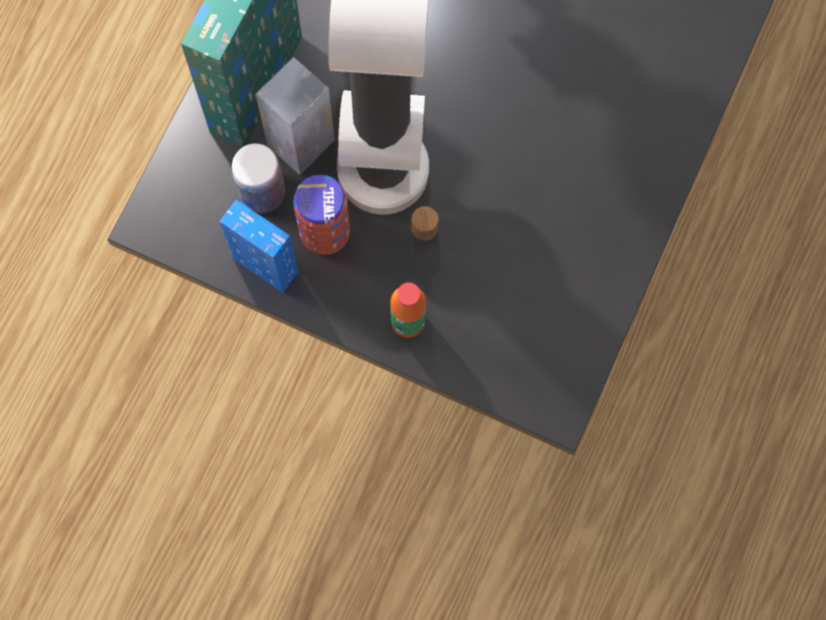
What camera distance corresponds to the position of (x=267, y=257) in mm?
2078

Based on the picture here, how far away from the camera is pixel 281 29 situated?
2195mm

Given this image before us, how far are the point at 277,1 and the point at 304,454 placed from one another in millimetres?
1129

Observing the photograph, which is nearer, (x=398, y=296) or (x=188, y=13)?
(x=398, y=296)

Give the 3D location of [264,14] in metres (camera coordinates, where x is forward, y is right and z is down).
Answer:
(2.076, -0.199, -0.395)

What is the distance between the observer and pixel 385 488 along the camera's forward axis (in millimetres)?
2985

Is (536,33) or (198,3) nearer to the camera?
(536,33)

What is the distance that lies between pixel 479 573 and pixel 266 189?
1.083 m

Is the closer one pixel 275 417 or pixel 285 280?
pixel 285 280

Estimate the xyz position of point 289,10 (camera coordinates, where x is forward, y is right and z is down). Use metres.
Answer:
(2.193, -0.173, -0.421)

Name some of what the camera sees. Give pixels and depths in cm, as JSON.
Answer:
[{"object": "bottle", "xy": [408, 310], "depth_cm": 209.0}, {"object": "cylinder", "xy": [424, 223], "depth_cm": 220.5}]

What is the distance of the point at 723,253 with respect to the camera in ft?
10.202

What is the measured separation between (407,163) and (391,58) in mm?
319

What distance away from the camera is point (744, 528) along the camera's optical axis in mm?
2971

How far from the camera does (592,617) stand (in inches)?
115.19

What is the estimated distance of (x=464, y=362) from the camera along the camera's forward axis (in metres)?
2.199

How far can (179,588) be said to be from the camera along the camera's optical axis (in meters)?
2.934

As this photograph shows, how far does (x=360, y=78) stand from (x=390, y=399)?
48.82 inches
